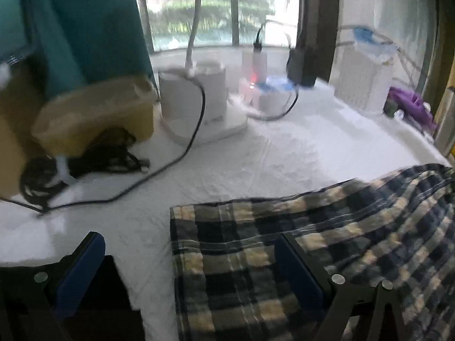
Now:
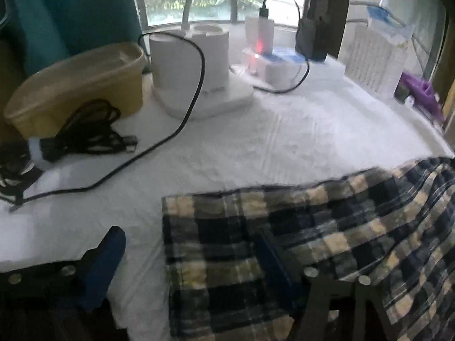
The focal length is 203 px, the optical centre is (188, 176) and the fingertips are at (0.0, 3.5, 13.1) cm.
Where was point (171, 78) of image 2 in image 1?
[177, 111]
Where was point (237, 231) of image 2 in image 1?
[229, 232]
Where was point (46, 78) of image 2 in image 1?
[69, 104]
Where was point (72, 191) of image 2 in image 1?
[94, 202]
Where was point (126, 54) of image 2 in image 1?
[138, 88]
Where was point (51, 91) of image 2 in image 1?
[76, 117]
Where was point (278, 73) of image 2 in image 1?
[270, 102]
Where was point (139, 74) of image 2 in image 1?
[150, 105]
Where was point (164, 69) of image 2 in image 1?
[171, 104]
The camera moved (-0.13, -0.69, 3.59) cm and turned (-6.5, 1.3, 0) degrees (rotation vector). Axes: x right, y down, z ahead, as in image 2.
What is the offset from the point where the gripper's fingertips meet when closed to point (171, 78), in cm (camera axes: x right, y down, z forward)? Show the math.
Match in image 1: (177, 111)
Lens distortion: small
Corrected for the turn = (177, 111) rotated by (6.5, -1.3, 0) degrees = (172, 84)
Disparity in y = 84 − 78 = 6 px, too small to triangulate
Depth by eye ≈ 18.2 cm
Right of the camera ≈ -1.7 cm
Down from the camera ≈ -9.7 cm
Offset = (right, down, depth) − fingertips = (-1.7, -9.7, 18.2) − (0.0, 3.5, 13.1) = (-1.7, -13.2, 5.1) cm
Between the fingers? no
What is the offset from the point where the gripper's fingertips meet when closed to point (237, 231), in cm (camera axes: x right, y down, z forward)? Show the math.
Match in image 1: (229, 232)
Lens distortion: small
Corrected for the turn = (229, 232) rotated by (6.5, -1.3, 0) degrees = (223, 208)
Disparity in y = 208 − 231 = -23 px
Pixels from centre = 208 − 176 = 32 px
Depth = (focal length × move down − pixels from centre × move ahead) / disparity = (203 × (-0.69) − 32 × 3.59) / (-23) = (-140.07 − 114.88) / (-23) = -254.95 / (-23) = 11.1 cm
Right of the camera ≈ 2.8 cm
Down from the camera ≈ 3.1 cm
Offset = (right, down, depth) − fingertips = (2.8, 3.1, 11.1) − (0.0, 3.5, 13.1) = (2.8, -0.4, -2.0) cm
Between the fingers? maybe
